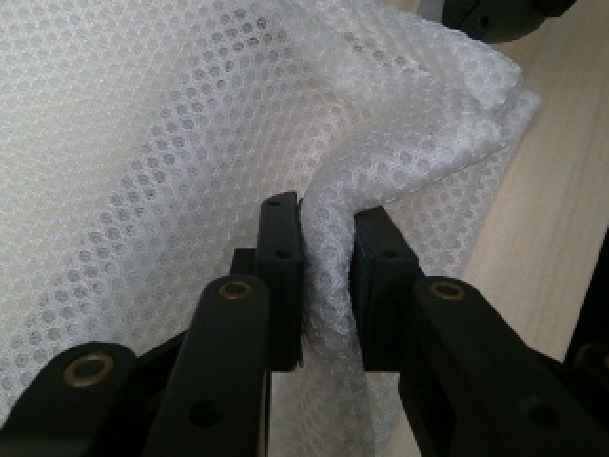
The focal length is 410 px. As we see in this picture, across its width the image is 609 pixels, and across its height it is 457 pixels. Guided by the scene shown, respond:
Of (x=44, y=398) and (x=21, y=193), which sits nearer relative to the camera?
(x=44, y=398)

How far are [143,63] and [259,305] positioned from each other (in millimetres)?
99

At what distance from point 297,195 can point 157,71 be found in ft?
0.203

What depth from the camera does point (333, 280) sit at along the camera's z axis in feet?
0.274

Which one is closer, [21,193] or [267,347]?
[267,347]

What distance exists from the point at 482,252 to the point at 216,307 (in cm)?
9.0

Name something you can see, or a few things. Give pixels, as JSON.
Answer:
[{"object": "white mesh cloth", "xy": [94, 143]}]

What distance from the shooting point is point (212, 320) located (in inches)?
2.50

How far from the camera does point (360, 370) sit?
83mm

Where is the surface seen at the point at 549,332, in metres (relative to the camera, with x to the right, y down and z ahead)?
(0.071, 0.030, 0.122)

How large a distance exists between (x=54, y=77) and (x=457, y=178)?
124mm

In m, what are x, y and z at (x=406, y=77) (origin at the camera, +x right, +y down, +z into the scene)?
(0.024, -0.036, 0.098)

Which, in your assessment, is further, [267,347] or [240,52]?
[240,52]

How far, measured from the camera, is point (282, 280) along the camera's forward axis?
0.077 meters

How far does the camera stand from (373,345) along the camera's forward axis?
0.260 ft

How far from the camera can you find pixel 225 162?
0.357ft

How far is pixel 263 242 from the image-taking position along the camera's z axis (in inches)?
3.23

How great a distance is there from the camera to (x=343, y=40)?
4.16 inches
